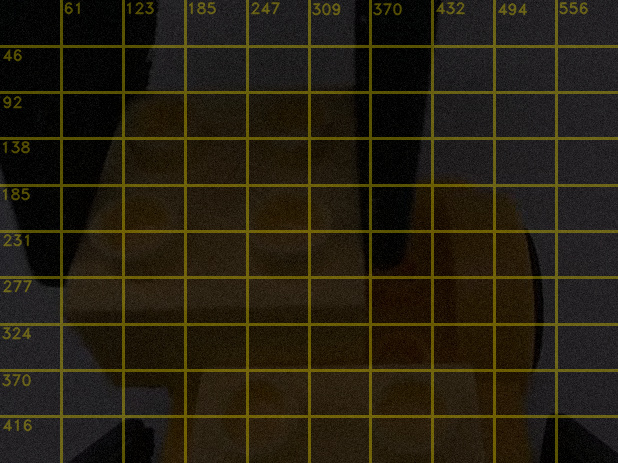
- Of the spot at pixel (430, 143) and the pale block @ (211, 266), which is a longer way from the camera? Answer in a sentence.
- The spot at pixel (430, 143) is deeper.
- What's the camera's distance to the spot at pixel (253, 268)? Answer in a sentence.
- The camera is 6.8 cm from the spot at pixel (253, 268).
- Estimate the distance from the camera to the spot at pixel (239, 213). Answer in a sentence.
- The spot at pixel (239, 213) sits about 7.2 cm away.
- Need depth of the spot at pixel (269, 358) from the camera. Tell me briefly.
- Estimated at 7.2 cm.
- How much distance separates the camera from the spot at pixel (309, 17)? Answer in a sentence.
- The depth is 18.7 cm.
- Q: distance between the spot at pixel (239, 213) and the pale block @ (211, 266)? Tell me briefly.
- Close to 0.7 cm.
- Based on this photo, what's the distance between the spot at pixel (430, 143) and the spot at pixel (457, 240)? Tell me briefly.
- 6.2 cm or so.
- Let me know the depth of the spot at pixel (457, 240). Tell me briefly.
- 9.2 cm.
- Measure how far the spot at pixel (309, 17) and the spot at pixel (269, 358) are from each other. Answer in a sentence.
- The distance is about 14.0 cm.
